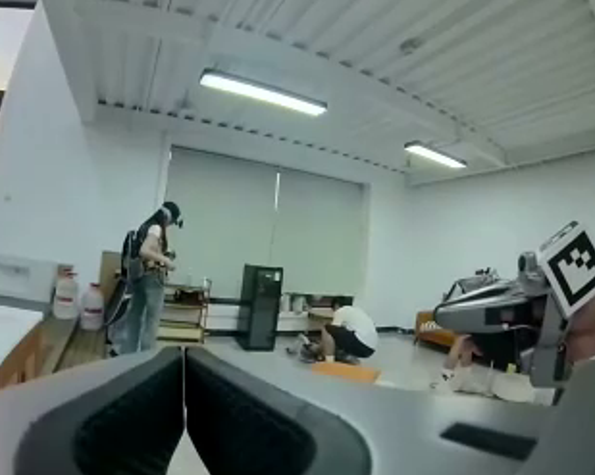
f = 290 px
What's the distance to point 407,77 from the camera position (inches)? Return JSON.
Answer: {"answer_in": 104.0}
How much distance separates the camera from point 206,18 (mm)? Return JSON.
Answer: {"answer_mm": 1763}
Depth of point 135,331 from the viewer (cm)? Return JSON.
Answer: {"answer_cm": 229.4}
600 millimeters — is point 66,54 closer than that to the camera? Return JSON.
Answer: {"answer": false}
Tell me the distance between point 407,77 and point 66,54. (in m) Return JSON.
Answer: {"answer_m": 3.052}
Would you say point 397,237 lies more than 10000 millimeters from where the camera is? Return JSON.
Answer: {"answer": false}
